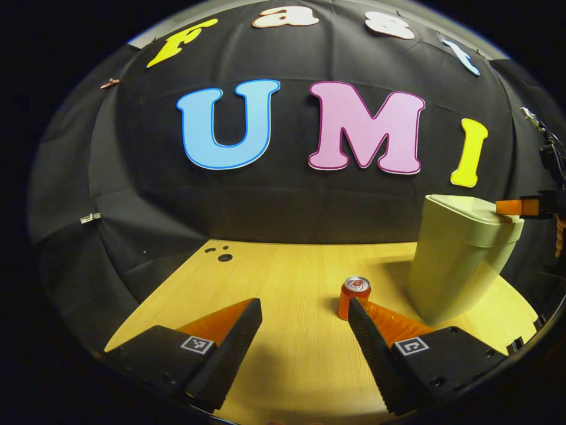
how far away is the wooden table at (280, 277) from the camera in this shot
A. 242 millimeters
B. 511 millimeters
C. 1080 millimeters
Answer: B
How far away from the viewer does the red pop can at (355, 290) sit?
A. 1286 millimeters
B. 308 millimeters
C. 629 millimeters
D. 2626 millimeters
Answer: B
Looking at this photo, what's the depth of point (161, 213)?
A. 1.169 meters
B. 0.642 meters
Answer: B
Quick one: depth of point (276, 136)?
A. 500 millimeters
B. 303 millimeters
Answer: A
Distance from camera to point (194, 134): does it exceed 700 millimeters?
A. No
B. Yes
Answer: A
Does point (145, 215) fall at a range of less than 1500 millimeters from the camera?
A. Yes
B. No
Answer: A
